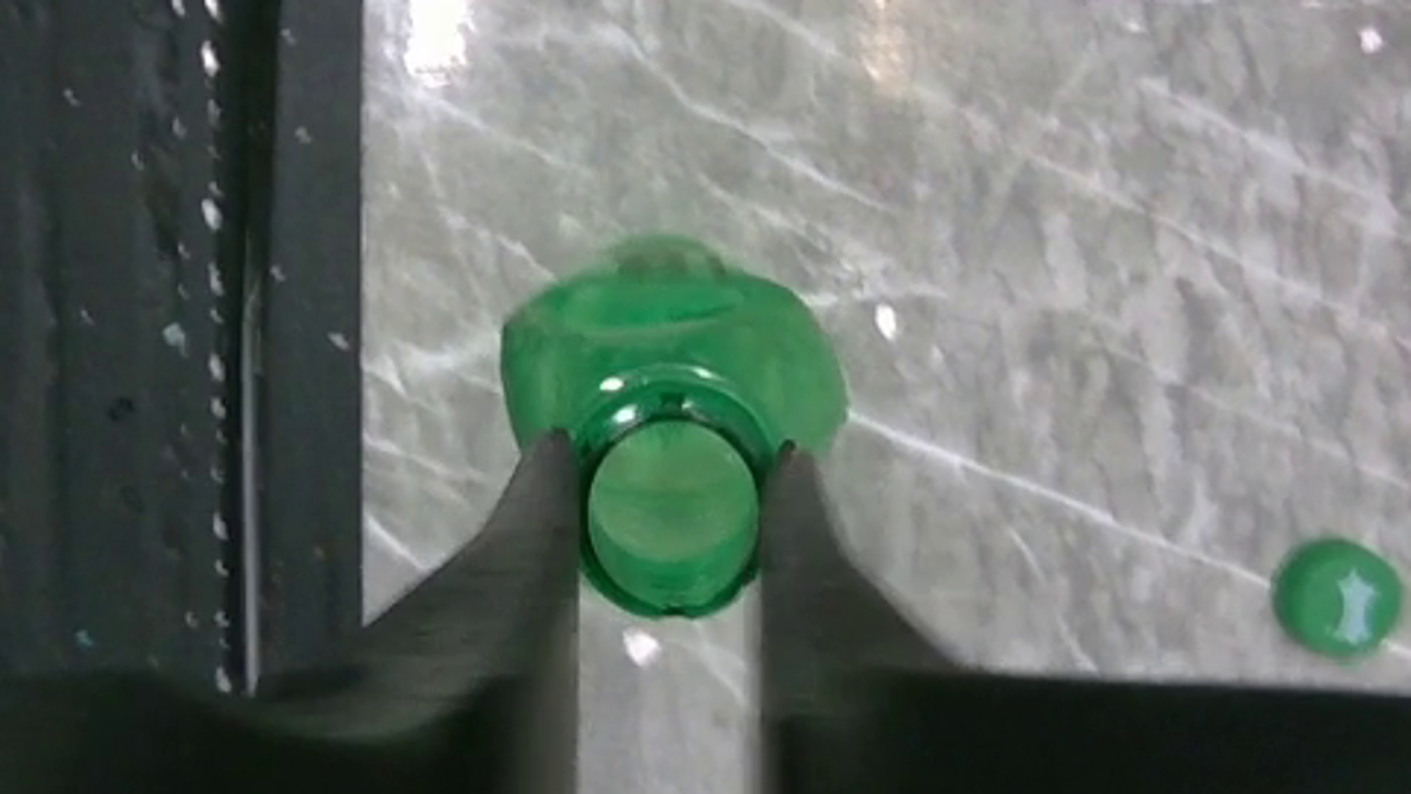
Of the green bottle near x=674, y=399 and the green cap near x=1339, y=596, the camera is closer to the green bottle.
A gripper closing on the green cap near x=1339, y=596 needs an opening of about 3.1 cm.
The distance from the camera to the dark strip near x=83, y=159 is 28.5 cm.
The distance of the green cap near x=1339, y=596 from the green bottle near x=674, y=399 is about 22.8 cm.
